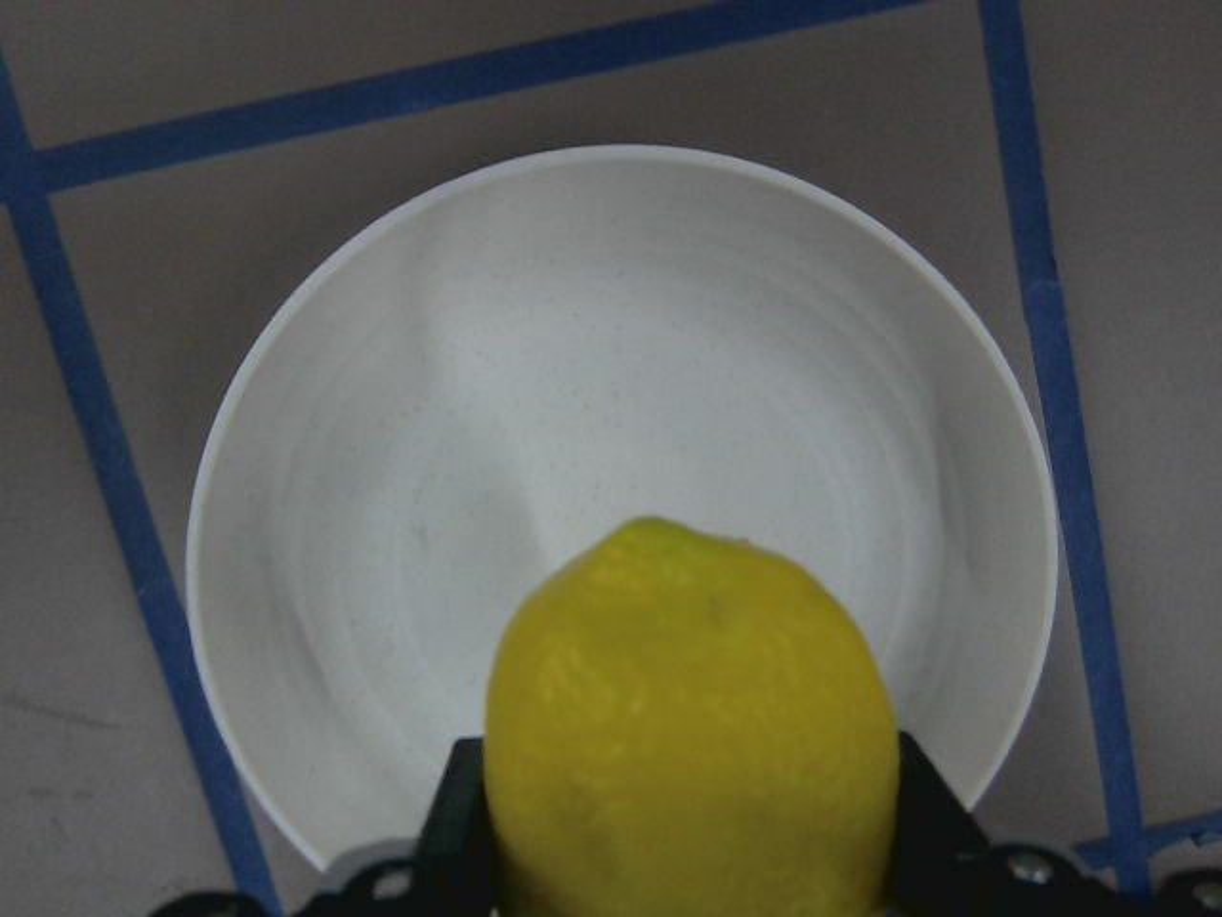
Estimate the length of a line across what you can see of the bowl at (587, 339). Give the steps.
True size ~ 18.9 cm
Opposite edges: (190, 532), (1041, 449)
Apparent size = sqrt((1041 - 190)**2 + (532 - 449)**2) = 855 px
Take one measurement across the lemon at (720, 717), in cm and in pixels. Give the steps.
True size ~ 6.4 cm
Opposite edges: (487, 717), (892, 717)
Apparent size = 892 - 487 = 405 px
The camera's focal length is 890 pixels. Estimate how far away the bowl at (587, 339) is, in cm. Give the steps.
Depth = focal length * true size / apparent size = 890 * 18.9 / 855 = 19.7 cm
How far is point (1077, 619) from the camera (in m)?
0.24
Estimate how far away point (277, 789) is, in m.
0.21
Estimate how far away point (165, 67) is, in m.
0.20
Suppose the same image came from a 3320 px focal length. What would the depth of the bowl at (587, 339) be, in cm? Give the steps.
Depth = focal length * true size / apparent size = 3320 * 18.9 / 855 = 73.4 cm
